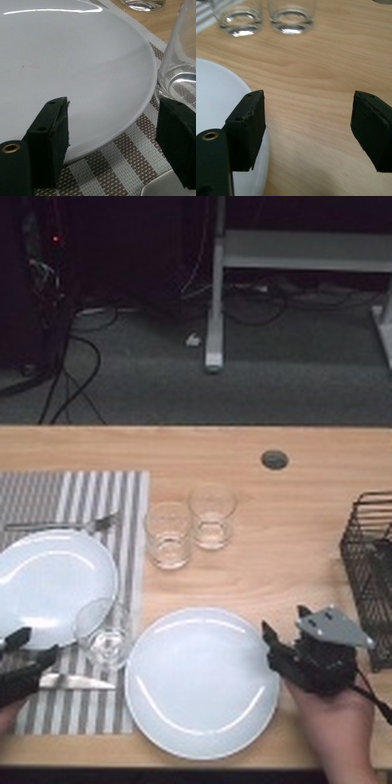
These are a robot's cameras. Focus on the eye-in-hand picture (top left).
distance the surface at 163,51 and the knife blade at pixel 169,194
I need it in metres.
about 0.142 metres
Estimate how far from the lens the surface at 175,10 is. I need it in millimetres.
about 272 millimetres
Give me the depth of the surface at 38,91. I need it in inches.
about 6.0 inches
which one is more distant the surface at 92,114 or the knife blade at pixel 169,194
the surface at 92,114
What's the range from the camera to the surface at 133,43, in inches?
about 7.4 inches
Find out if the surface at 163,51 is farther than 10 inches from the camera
nope
